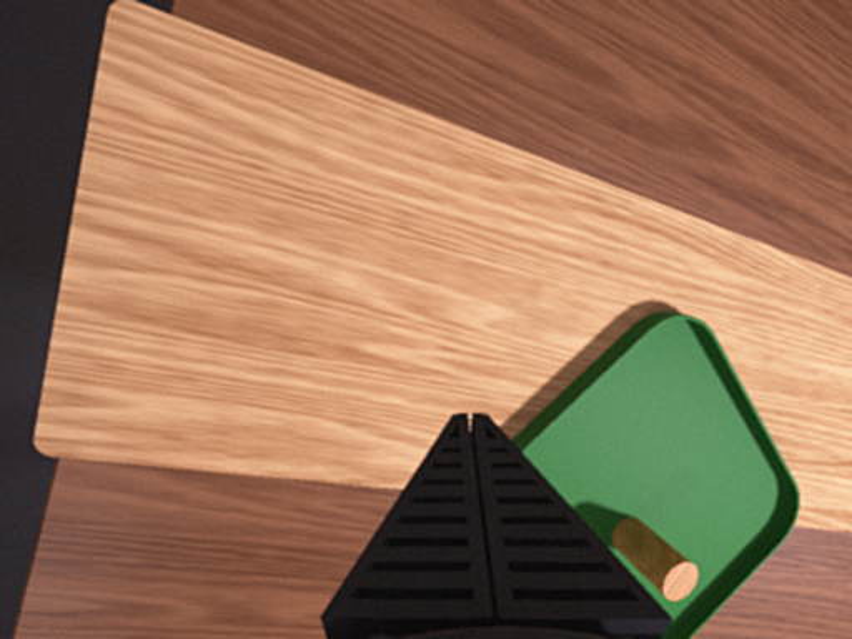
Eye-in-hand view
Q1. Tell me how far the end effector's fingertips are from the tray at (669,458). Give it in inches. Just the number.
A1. 10.8

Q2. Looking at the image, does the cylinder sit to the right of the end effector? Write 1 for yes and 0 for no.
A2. 1

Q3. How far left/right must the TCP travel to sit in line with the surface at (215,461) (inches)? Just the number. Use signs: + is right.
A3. -4.7

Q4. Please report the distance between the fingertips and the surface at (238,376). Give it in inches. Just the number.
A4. 6.1

